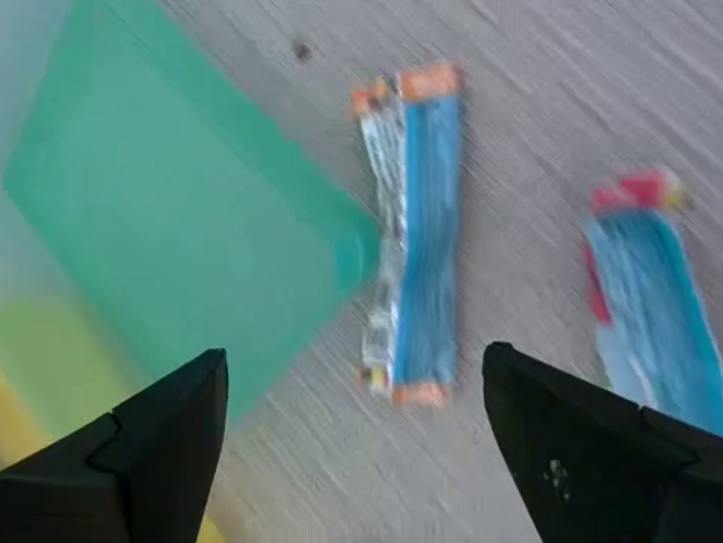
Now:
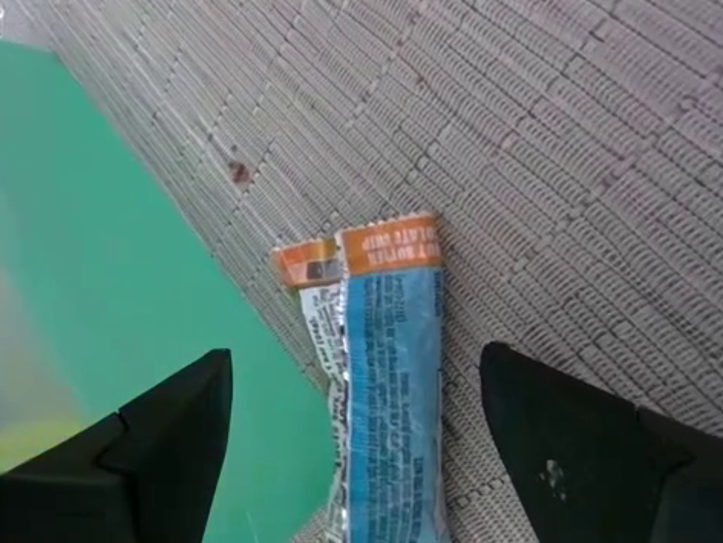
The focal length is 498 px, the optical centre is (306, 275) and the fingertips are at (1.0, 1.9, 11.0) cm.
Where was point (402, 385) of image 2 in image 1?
[440, 169]
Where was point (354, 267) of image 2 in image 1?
[407, 95]
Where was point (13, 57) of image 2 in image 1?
out of view
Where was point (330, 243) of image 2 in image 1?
[389, 81]
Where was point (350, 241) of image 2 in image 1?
[404, 77]
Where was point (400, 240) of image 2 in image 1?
[438, 79]
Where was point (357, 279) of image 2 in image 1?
[409, 103]
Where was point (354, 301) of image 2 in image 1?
[409, 116]
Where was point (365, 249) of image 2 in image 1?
[414, 84]
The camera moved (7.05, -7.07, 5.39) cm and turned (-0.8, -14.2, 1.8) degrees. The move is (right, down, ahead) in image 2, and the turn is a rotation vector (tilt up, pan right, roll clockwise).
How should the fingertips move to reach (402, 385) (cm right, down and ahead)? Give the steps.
Same point in image 1: (440, 169)
Lens distortion: small
Without the rotation = (440, 169) rotated by (0.8, 14.2, -1.8) degrees = (582, 143)
Shift in y = 143 − 385 = -242 px
Pixels from centre = 143 − 275 = -132 px
Depth = (focal length × move down − pixels from centre × move ahead) / shift = (498 × (-7.07) − (-132) × 5.39) / (-242) = (-3520.86 − (-711.48)) / (-242) = -2809.38 / (-242) = 11.6 cm
Right of the camera = (x − centre x) × depth / focal length = (402 − 306) × 11.6 / 498 = 2.2 cm
Down from the camera = (y − centre y) × depth / focal length = (385 − 275) × 11.6 / 498 = 2.6 cm
Offset = (right, down, depth) − fingertips = (2.2, 2.6, 11.6) − (1.0, 1.9, 11.0) = (1.2, 0.7, 0.6) cm
Between the fingers? yes
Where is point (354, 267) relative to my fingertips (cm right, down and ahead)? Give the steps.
Same point in image 1: (407, 95)
Lens distortion: small
Without the rotation = (407, 95) rotated by (0.8, 14.2, -1.8) degrees = (540, 66)
Shift in y = 66 − 267 = -201 px
Pixels from centre = 66 − 275 = -209 px
Depth = (focal length × move down − pixels from centre × move ahead) / shift = (498 × (-7.07) − (-209) × 5.39) / (-201) = (-3520.86 − (-1126.51)) / (-201) = -2394.35 / (-201) = 11.9 cm
Right of the camera = (x − centre x) × depth / focal length = (354 − 306) × 11.9 / 498 = 1.1 cm
Down from the camera = (y − centre y) × depth / focal length = (267 − 275) × 11.9 / 498 = -0.2 cm
Offset = (right, down, depth) − fingertips = (1.1, -0.2, 11.9) − (1.0, 1.9, 11.0) = (0.1, -2.1, 0.9) cm
Between the fingers? no
